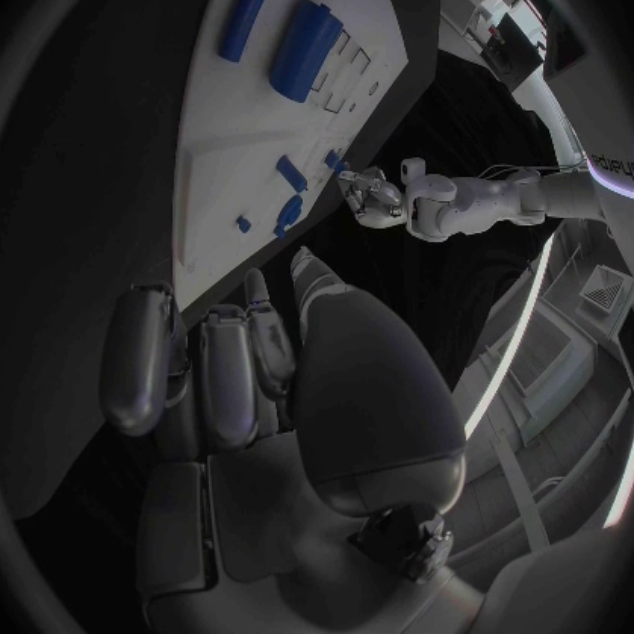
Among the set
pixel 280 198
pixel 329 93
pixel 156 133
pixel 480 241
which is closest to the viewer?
pixel 156 133

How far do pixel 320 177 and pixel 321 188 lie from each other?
6.5 cm

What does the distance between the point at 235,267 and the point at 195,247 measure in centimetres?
17.3

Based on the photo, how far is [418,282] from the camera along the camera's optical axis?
36.57 inches

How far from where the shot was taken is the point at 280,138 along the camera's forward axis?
17.4cm

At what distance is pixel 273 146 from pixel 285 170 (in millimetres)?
32

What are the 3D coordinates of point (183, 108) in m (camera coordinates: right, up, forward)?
(-0.078, 0.099, 0.079)

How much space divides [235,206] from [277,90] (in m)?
0.109

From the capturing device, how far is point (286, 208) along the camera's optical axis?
0.339 m

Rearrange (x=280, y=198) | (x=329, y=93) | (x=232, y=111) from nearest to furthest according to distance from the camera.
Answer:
1. (x=232, y=111)
2. (x=329, y=93)
3. (x=280, y=198)

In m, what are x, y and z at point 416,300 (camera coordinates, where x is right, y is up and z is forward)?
(0.503, 0.065, 0.956)

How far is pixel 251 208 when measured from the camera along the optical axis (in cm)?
22.9

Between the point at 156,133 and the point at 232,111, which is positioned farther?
the point at 232,111

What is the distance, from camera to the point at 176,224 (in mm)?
142

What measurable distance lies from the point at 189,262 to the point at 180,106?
125 mm

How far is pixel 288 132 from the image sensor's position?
0.187 m

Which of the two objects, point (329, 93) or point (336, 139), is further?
point (336, 139)

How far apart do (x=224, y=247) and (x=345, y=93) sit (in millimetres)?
213

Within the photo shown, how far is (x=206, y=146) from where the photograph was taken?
0.367 feet

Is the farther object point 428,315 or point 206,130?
point 428,315

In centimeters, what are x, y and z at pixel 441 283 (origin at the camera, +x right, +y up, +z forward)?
(64.0, 13.3, 93.4)

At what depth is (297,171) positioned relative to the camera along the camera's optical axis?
0.659 ft

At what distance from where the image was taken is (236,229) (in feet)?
0.773
